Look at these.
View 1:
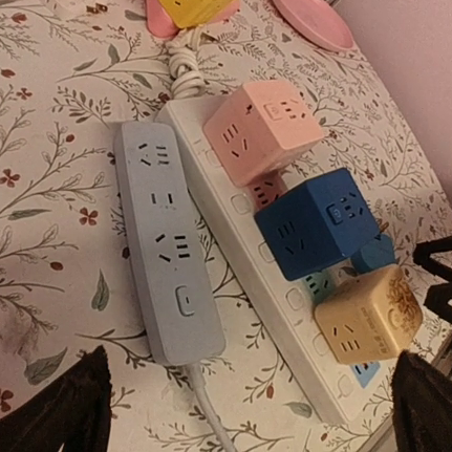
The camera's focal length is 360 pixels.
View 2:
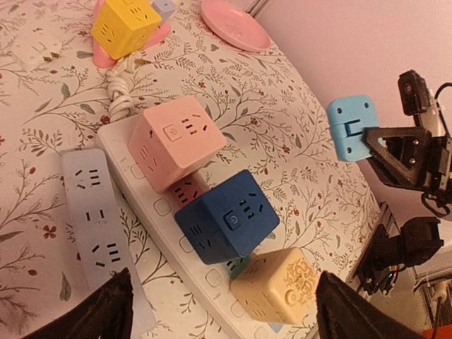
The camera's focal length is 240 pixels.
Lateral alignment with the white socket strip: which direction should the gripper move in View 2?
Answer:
left
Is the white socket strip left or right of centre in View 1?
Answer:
right
